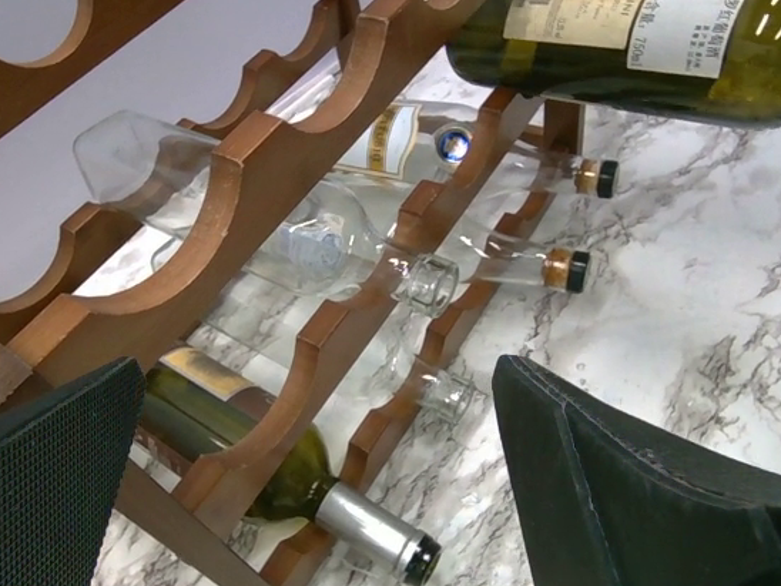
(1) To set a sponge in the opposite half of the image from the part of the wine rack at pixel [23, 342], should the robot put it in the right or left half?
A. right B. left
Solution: A
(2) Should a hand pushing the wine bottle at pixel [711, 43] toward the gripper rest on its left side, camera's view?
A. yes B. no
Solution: B
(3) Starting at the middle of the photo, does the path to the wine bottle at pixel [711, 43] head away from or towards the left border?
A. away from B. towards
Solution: A
